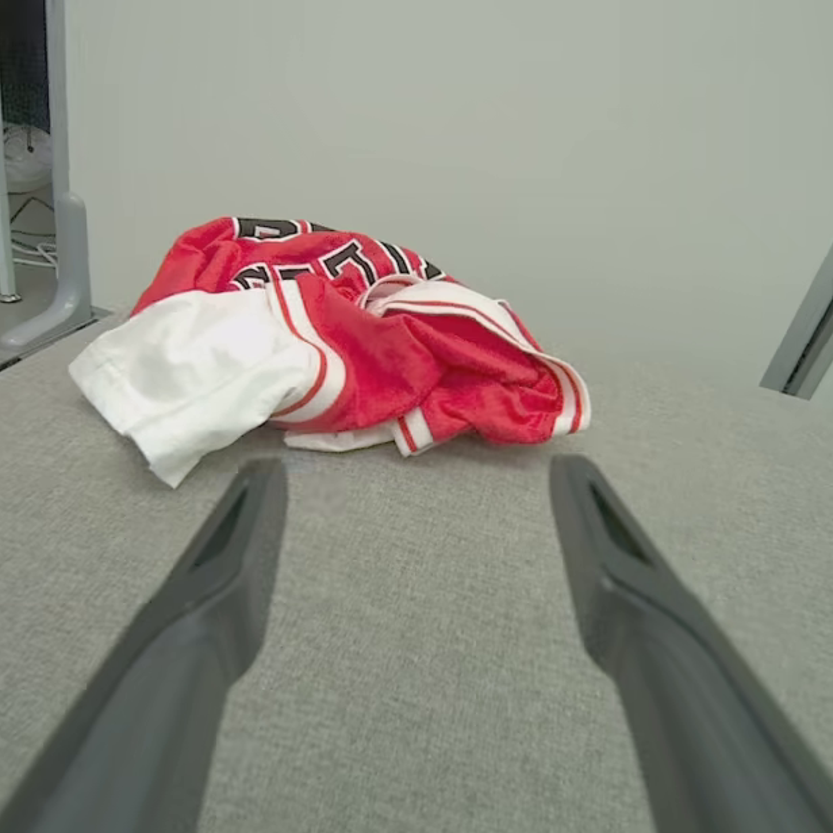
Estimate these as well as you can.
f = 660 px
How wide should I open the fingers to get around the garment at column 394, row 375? Around 21 centimetres, I'd say.
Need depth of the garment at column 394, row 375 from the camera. Approximately 29 centimetres.
